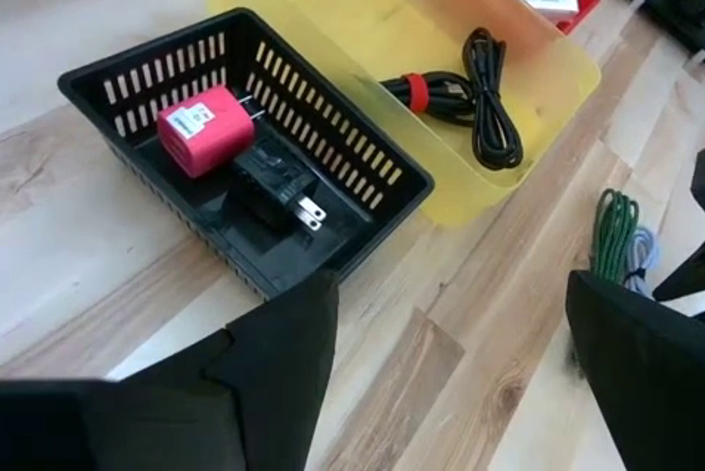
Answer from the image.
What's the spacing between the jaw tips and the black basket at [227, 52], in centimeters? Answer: around 24.0 cm
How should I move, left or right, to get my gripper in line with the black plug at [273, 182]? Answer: left
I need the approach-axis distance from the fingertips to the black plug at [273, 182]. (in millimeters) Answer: around 148 mm
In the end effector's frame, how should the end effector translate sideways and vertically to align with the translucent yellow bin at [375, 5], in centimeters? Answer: left: 4.4 cm, up: 8.1 cm
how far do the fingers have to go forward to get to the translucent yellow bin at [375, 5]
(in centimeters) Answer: around 35.0 cm
